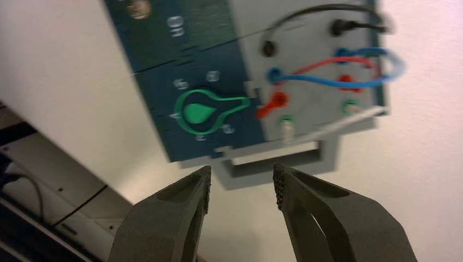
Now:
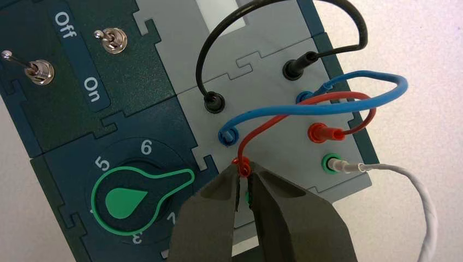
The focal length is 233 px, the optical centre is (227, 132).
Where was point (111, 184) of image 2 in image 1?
[189, 100]
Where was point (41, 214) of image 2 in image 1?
[124, 110]
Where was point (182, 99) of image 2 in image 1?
[244, 42]
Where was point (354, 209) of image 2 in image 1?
[362, 144]
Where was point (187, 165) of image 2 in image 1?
[241, 93]
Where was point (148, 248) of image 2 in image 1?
[207, 144]
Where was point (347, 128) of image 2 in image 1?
[370, 82]
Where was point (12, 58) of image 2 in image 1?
[125, 0]
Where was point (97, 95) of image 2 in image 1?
[178, 32]
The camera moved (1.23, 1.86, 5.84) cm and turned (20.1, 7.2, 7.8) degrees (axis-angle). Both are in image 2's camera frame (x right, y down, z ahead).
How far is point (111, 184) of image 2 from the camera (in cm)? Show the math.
In image 1: (189, 100)
Lens distortion: small
Without the rotation = (189, 100) rotated by (-20.1, -7.2, -7.8) degrees = (158, 191)
Shift in x = 158 - 111 = 47 px
Pixels from centre = 158 - 227 = -69 px
Depth = (focal length × move right - pixels from centre × move ahead) / shift = (233 × 1.23 - (-69) × 5.84) / 47 = (286.59 - (-402.96)) / 47 = 689.55 / 47 = 14.7 cm
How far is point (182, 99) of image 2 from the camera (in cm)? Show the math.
In image 1: (244, 42)
Lens distortion: small
Without the rotation = (244, 42) rotated by (-20.1, -7.2, -7.8) degrees = (208, 128)
Shift in y = 128 - 99 = 29 px
Pixels from centre = 128 - 132 = -4 px
Depth = (focal length × move down - pixels from centre × move ahead) / shift = (233 × 1.86 - (-4) × 5.84) / 29 = (433.38 - (-23.36)) / 29 = 456.74 / 29 = 15.7 cm
